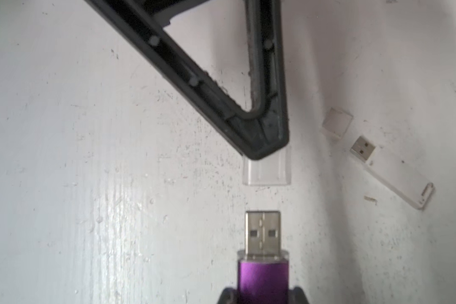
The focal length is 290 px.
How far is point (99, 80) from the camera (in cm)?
20.6
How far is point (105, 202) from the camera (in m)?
0.178
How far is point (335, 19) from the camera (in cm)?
23.0
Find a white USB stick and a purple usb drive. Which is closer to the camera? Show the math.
White USB stick: pixel (384, 165), depth ≈ 18.4 cm
Purple usb drive: pixel (262, 258), depth ≈ 9.4 cm
Comparison: 9.4 < 18.4
Closer to the camera: purple usb drive
